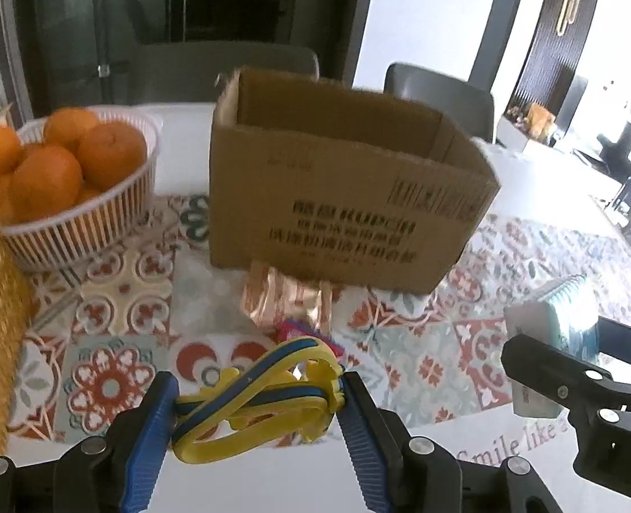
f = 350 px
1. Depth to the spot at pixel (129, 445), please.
I'd estimate 6.4 cm.
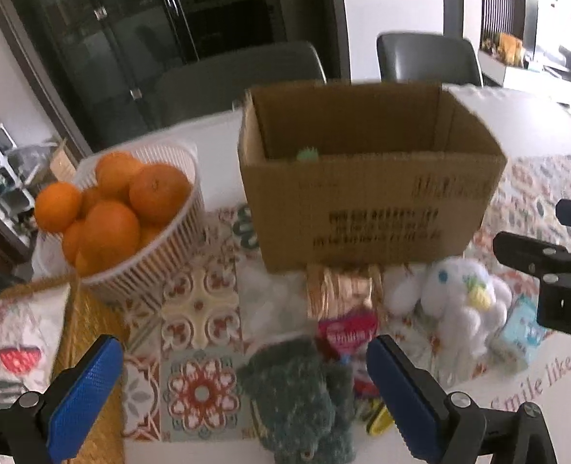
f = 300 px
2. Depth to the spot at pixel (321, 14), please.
I'd estimate 123.9 cm.
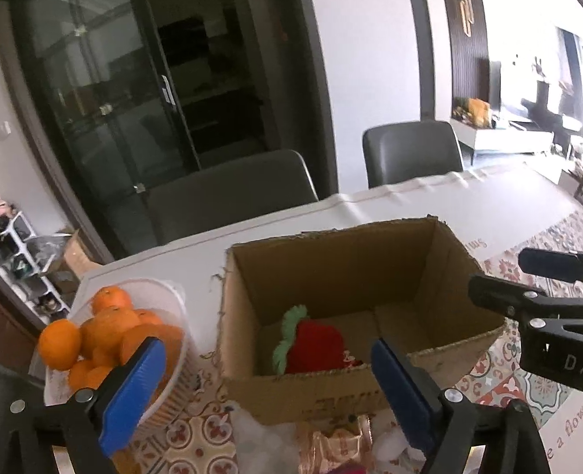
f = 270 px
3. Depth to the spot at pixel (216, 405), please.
I'd estimate 27.8 cm.
